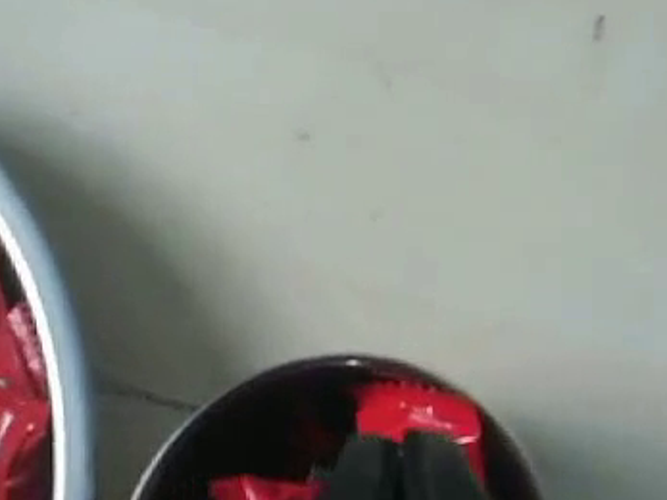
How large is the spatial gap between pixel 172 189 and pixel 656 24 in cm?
13.3

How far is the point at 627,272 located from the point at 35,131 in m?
0.16

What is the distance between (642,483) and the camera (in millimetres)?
213

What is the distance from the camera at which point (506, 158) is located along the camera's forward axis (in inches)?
9.37

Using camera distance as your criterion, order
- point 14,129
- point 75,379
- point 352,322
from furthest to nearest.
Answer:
point 14,129, point 352,322, point 75,379

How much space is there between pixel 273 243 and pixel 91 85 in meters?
0.07

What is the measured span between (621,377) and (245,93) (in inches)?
4.72

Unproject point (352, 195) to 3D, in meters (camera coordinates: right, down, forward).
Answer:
(0.005, -0.014, 0.240)

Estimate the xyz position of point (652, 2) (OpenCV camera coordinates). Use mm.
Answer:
(84, -65, 245)

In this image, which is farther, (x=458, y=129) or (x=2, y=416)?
(x=458, y=129)

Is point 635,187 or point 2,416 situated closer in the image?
point 2,416

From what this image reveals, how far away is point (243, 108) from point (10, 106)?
6.1 cm

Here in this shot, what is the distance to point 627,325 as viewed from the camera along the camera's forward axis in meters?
0.22

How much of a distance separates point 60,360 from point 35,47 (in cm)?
10.4

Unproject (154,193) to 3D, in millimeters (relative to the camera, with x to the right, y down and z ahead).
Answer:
(-45, -14, 246)

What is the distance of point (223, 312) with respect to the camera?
0.24 metres

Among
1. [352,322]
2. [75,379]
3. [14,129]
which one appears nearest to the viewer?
[75,379]

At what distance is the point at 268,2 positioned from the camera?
0.845 feet

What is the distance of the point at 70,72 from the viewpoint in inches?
10.17

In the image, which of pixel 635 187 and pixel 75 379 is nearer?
pixel 75 379

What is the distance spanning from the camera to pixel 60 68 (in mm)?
259

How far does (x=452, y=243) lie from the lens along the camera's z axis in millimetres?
234

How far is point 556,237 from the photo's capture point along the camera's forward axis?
231 millimetres
